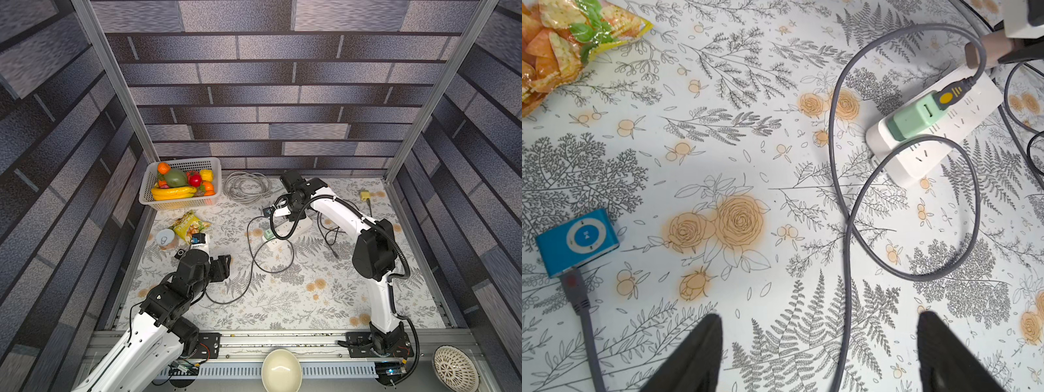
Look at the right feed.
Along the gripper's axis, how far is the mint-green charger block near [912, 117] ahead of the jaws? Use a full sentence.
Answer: Counting only the direction the gripper points, the mint-green charger block near [912, 117] is ahead of the jaw tips by 20.9 centimetres.
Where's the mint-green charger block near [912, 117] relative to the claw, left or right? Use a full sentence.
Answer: To reach the mint-green charger block near [912, 117], the hand has to go right.
